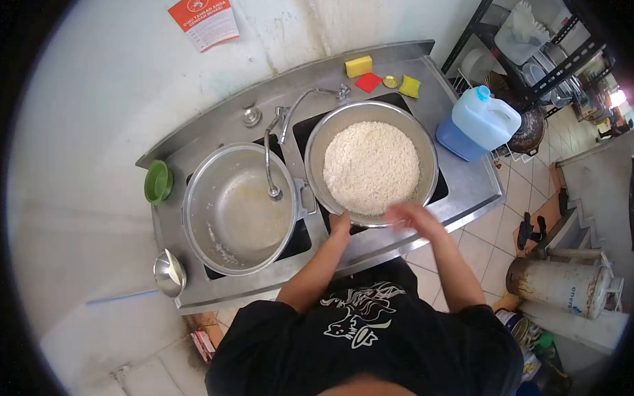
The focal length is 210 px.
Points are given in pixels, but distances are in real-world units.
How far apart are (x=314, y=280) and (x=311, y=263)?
49mm

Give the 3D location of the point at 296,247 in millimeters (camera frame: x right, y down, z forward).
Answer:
(-71, 166, 694)

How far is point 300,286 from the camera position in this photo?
456 millimetres

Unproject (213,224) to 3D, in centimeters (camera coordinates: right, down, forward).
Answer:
(-48.6, 12.0, 89.2)

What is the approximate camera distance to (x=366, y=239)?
2.138 feet

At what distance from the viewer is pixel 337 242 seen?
56.6 cm

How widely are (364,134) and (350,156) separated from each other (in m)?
0.111

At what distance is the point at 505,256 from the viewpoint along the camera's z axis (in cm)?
126.7

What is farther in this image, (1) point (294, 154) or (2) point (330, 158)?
(2) point (330, 158)

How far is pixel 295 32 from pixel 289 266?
30.90 inches

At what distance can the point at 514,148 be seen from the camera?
61.5 centimetres

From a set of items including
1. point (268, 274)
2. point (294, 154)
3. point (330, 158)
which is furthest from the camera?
point (330, 158)

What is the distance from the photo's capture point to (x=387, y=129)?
0.779m

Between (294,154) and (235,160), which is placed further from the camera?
(235,160)

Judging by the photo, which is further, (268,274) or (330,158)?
(330,158)

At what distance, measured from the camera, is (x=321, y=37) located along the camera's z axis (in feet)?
1.848

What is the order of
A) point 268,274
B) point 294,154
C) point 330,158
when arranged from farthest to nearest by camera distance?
1. point 330,158
2. point 294,154
3. point 268,274

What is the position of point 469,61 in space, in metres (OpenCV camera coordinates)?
(0.682, -0.637, 0.606)

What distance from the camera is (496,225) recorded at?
4.291ft

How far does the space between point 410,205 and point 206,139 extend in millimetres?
840

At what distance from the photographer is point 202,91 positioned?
614mm

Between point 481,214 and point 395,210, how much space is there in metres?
0.464

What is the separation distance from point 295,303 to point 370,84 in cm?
81.8
